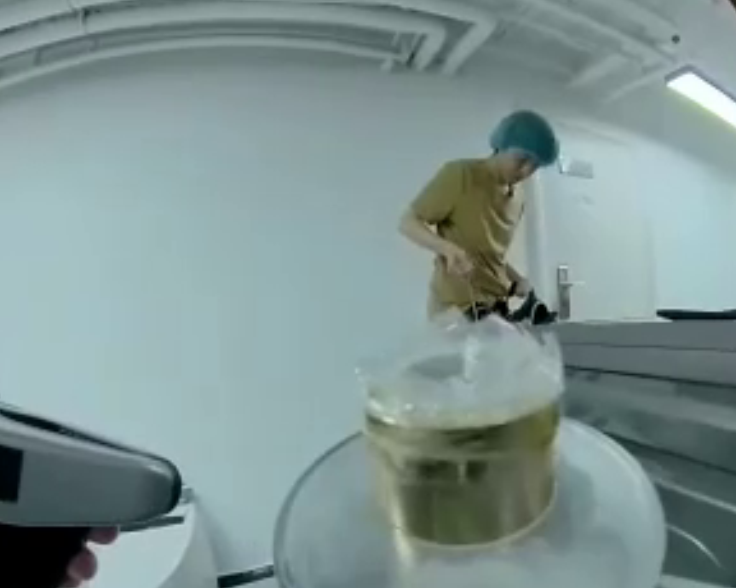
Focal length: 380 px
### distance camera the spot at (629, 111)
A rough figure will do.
The spot at (629, 111) lies at roughly 252 centimeters from the camera.

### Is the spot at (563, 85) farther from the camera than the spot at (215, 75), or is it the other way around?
Between the spot at (563, 85) and the spot at (215, 75), the more distant from the lens is the spot at (563, 85).

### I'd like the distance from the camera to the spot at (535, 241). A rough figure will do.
The distance from the camera to the spot at (535, 241) comes out to 219 centimeters.

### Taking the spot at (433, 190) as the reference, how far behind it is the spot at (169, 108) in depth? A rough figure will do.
In this image, the spot at (169, 108) is behind the spot at (433, 190) by roughly 48 centimeters.

